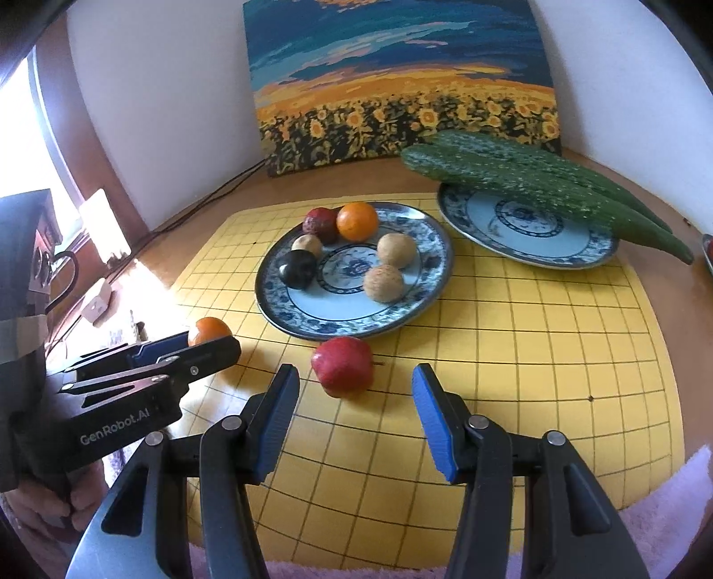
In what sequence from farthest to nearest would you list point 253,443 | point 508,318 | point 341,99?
point 341,99, point 508,318, point 253,443

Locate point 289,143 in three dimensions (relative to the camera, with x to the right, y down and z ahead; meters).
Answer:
(-0.104, -0.237, 0.360)

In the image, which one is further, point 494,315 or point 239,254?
point 239,254

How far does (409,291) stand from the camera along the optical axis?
166 millimetres

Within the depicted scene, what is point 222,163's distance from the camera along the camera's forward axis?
1.347 feet

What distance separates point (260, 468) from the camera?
63 millimetres

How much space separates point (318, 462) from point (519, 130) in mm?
433

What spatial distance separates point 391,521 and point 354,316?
4.48 inches

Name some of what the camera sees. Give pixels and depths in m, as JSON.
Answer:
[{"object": "red apple", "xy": [342, 366], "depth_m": 0.119}, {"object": "blue patterned plate", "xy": [285, 307], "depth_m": 0.176}, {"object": "sunflower painting", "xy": [401, 89], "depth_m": 0.291}]

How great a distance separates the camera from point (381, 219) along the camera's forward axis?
0.22 m

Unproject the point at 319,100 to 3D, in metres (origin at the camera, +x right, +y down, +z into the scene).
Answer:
(-0.054, -0.286, 0.317)

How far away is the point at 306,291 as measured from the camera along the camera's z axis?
0.611ft

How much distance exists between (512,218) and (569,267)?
0.08 meters

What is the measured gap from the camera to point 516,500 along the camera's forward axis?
0.260 ft

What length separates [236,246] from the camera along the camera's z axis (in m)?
0.26

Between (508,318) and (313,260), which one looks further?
(313,260)

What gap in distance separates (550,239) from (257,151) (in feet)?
1.52

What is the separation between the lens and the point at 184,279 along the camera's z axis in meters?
0.25
